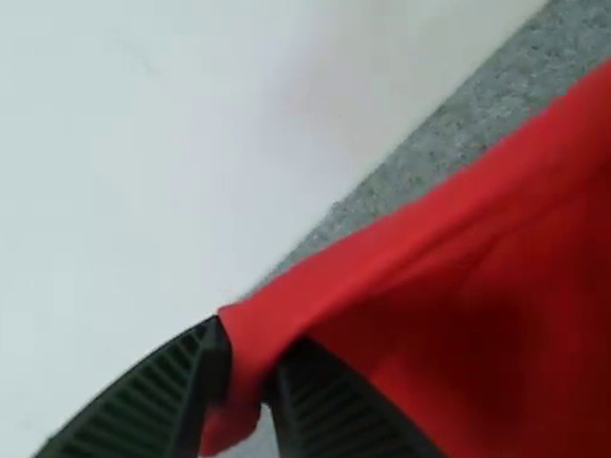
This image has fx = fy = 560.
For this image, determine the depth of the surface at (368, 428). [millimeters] approx. 96 millimeters
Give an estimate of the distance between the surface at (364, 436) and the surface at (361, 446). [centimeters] approx. 0.2 centimeters
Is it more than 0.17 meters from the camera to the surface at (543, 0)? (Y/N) Y
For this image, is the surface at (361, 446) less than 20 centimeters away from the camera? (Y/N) Y
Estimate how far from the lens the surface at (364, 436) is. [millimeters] approx. 94 millimeters
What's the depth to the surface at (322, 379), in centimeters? approx. 11.1 centimeters
